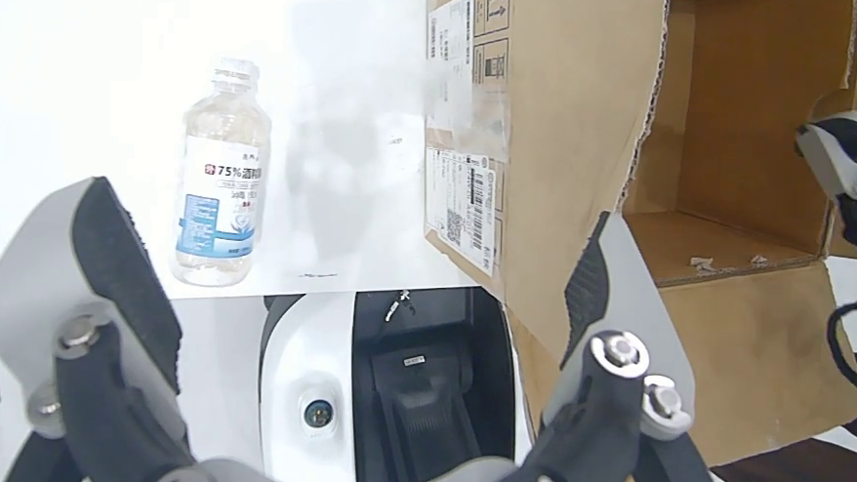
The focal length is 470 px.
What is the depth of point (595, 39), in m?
0.192
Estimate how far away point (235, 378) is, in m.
1.092
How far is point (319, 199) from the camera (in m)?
0.435
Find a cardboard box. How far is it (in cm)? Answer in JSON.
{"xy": [634, 52], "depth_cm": 17.0}
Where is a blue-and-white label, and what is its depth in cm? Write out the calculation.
Location: (223, 174)
Opposite edges: (211, 258), (226, 142)
Span in the image = sqrt((226 - 211)^2 + (258 - 142)^2) = 117 px
Physical span ≈ 9.0 cm
Depth = focal length * physical span / span in the image = 470 * 9.0 / 117 = 36.2 cm
